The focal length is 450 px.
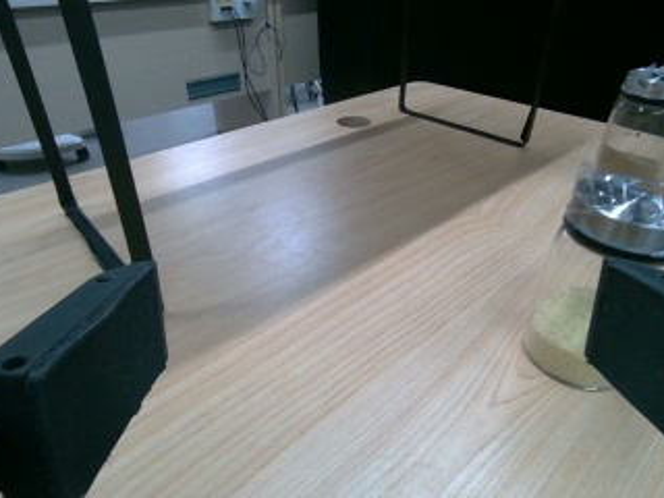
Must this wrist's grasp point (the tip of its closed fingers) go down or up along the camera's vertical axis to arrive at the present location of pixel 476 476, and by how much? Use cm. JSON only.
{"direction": "down", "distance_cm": 10.9}

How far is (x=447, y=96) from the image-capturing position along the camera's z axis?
0.778 meters

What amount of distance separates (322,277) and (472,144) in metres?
0.348

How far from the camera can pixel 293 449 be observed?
0.243m

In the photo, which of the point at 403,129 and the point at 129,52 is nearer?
the point at 403,129

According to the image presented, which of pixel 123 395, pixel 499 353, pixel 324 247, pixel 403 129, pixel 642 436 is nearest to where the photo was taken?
pixel 123 395

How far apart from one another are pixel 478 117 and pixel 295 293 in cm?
47.8

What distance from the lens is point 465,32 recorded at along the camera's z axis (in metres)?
1.078

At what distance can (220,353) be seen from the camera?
301mm

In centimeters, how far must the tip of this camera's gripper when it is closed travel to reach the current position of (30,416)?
7.5

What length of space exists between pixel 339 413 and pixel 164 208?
306 millimetres

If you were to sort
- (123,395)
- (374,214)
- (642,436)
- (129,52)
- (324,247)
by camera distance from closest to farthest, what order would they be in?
(123,395) < (642,436) < (324,247) < (374,214) < (129,52)

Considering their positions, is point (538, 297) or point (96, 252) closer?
point (538, 297)

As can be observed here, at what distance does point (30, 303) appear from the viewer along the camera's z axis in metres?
0.342

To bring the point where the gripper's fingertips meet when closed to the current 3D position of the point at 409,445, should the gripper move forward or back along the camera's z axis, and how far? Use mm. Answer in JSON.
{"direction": "forward", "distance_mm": 131}

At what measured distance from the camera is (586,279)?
0.243m

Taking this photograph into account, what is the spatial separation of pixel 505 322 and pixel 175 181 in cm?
38.5

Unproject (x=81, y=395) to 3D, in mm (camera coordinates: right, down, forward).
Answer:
(-36, 21, 64)

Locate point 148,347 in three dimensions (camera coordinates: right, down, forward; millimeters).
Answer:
(-35, 19, 85)

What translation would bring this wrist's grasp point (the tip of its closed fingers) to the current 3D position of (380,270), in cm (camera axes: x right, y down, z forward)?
(3.2, 1.0, 26.4)

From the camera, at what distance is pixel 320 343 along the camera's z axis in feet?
1.013

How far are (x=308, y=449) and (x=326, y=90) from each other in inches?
61.80

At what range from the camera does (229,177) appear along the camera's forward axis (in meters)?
0.528

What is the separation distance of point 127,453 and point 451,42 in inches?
45.48

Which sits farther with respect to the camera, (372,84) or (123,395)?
(372,84)

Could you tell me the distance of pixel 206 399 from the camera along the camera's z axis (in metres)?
0.270

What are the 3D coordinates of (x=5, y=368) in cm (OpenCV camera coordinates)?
(-4.2, 1.5, 5.7)
